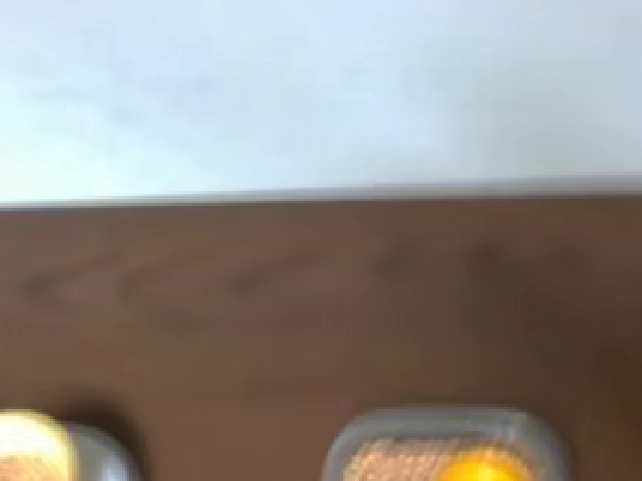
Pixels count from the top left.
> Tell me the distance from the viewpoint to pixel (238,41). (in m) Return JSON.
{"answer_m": 0.648}
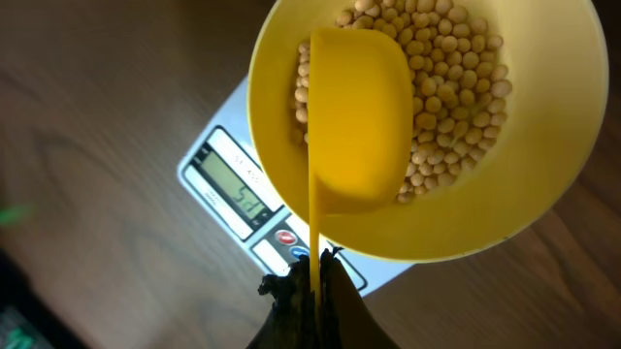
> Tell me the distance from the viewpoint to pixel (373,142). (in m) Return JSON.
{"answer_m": 0.087}
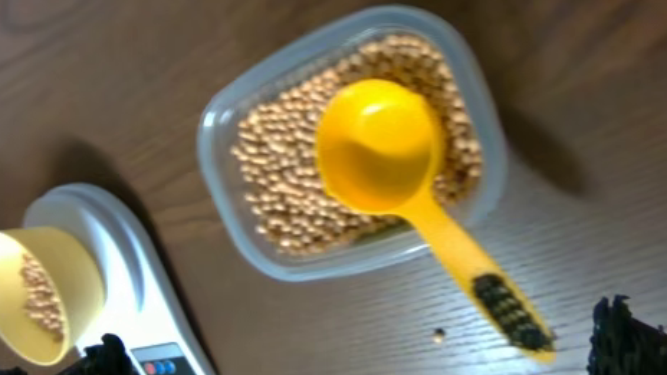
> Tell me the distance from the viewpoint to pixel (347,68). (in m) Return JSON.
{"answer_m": 0.247}
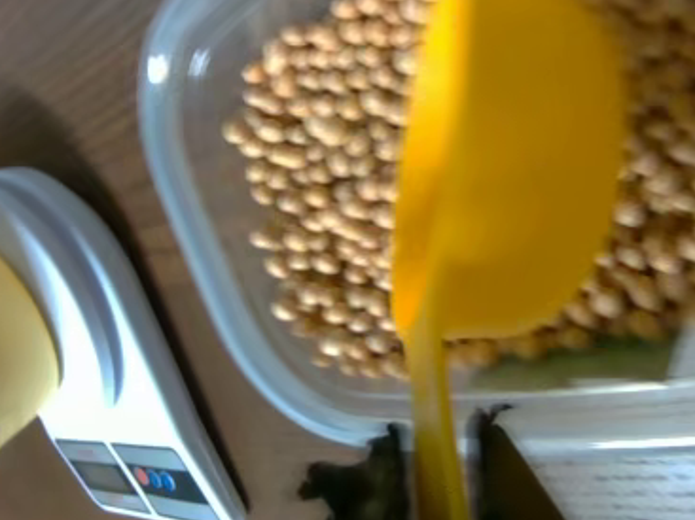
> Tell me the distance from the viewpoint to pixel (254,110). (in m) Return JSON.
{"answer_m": 0.167}
